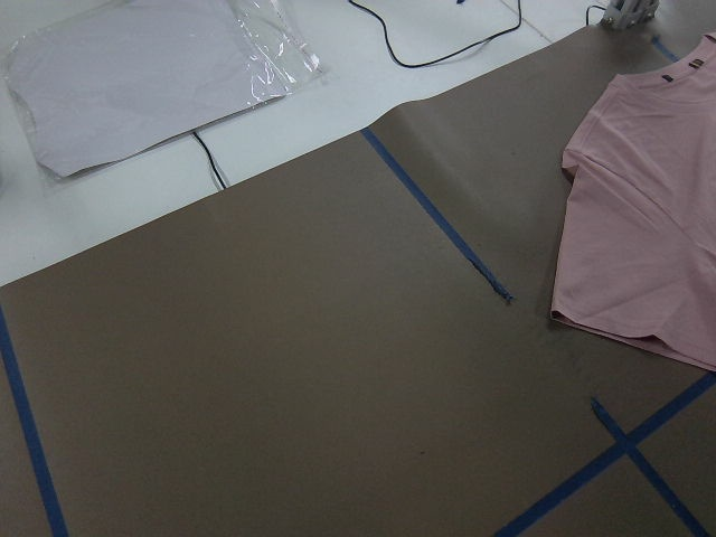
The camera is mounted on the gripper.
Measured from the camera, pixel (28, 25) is 80.5 cm away.
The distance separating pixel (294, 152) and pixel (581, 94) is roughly 36.2 cm.
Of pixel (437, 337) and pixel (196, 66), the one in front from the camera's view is pixel (437, 337).
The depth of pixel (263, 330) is 46.1 cm.
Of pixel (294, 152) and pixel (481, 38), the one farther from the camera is pixel (481, 38).
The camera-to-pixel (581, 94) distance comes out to 61.2 cm.
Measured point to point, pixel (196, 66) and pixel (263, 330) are 49.7 cm apart.
